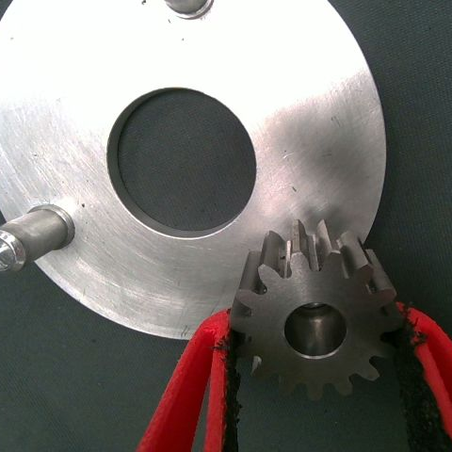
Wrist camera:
Find the distance between the silvery toothed gear located at (313, 311) and the camera. Answer: 9.6 centimetres
would the silvery toothed gear located at (313, 311) be more than 7 centimetres across Answer: Nope
